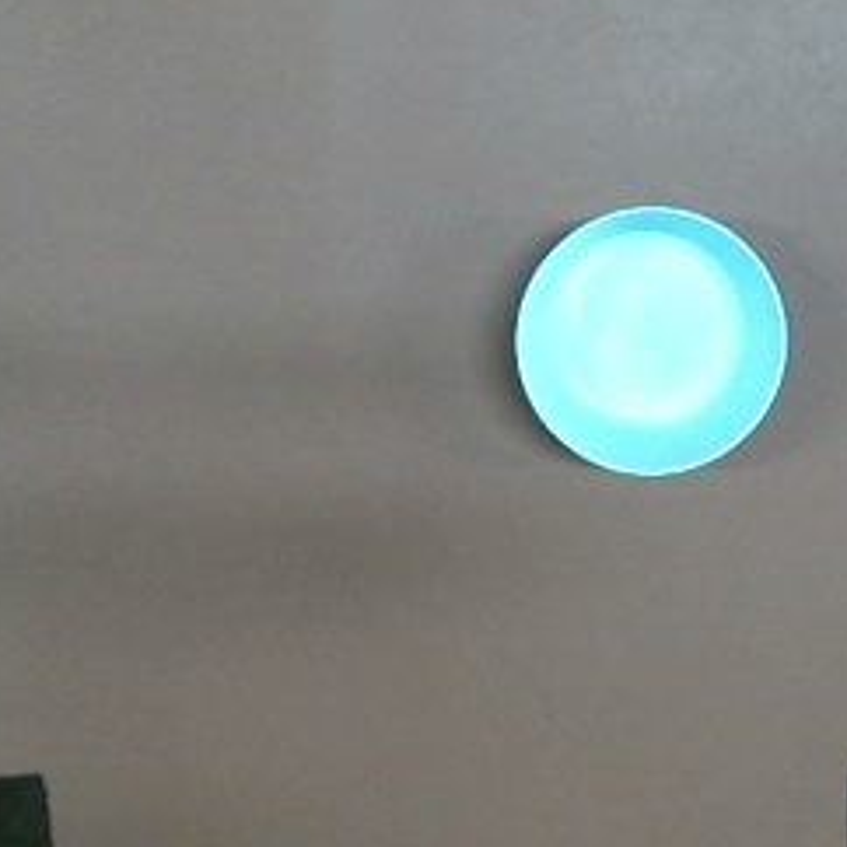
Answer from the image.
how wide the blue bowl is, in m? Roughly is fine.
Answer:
Approx. 0.12 m
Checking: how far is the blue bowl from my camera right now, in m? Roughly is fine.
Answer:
Approx. 0.64 m
